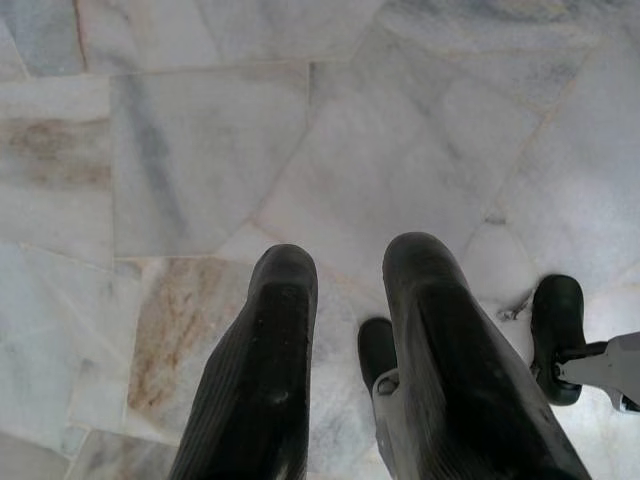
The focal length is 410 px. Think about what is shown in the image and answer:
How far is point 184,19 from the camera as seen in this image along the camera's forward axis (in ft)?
2.24

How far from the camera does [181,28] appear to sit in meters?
0.68

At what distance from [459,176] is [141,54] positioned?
1.881 feet

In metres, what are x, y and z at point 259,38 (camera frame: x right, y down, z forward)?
(-0.108, -0.338, 0.672)

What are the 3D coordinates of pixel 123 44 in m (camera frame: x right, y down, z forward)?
(-0.347, -0.340, 0.693)

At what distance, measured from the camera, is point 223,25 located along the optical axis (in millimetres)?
677

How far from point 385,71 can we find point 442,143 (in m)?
0.15

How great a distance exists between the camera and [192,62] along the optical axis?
26.78 inches

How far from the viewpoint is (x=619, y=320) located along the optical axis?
0.63m

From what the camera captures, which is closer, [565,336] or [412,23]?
[565,336]

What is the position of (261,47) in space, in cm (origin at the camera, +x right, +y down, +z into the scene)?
(-10.5, -32.3, 67.1)

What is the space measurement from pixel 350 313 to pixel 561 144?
0.43m

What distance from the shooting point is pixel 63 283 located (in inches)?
27.10

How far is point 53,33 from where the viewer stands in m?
0.71

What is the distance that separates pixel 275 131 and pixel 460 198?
12.50 inches

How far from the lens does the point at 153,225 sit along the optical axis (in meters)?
0.68

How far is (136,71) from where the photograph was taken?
0.69m

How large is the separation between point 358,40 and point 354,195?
25.5 centimetres

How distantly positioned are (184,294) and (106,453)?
0.30 meters
